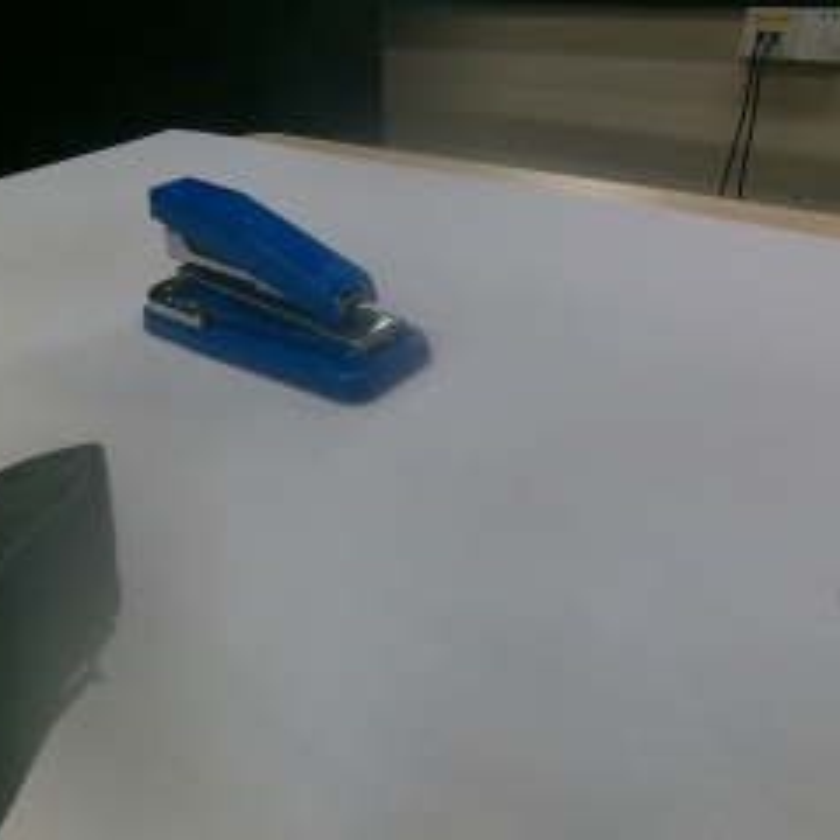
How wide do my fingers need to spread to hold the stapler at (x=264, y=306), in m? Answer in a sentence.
From the image, the width of the stapler at (x=264, y=306) is estimated at 0.056 metres.

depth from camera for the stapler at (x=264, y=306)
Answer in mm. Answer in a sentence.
In camera coordinates, the stapler at (x=264, y=306) has a depth of 305 millimetres.

